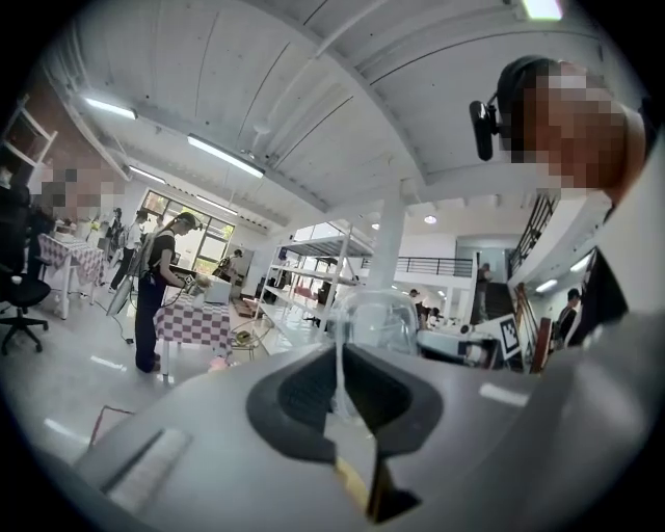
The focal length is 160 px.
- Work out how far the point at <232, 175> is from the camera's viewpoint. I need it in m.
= 2.55
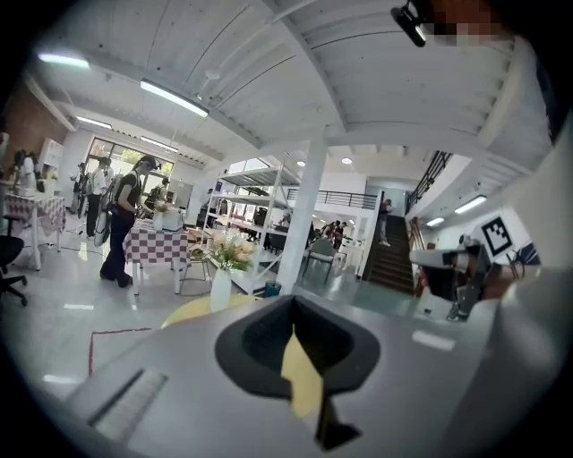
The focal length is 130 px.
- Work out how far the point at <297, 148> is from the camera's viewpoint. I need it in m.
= 2.36
